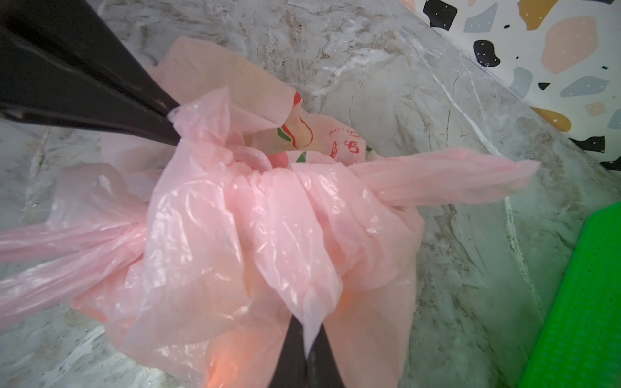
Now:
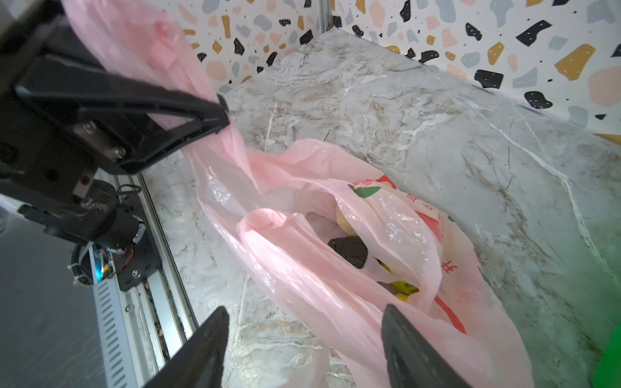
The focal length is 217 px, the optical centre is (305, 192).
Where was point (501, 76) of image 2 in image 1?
[454, 11]
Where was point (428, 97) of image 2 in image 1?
[364, 22]
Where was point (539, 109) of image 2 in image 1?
[484, 67]
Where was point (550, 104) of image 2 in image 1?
[498, 61]
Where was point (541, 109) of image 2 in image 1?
[486, 67]
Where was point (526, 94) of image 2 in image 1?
[475, 43]
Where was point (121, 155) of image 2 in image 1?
moved
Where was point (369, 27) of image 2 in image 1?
out of view
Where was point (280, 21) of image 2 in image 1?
out of view
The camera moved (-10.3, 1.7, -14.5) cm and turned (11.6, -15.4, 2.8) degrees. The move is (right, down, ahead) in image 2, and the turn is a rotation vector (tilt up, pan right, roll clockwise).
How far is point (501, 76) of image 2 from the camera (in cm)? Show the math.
In image 1: (454, 11)
Lens distortion: small, but non-square pixels can throw off triangulation
Estimated depth: about 46.8 cm
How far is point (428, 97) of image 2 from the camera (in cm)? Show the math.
In image 1: (364, 22)
Lens distortion: small, but non-square pixels can throw off triangulation
Estimated depth: about 49.2 cm
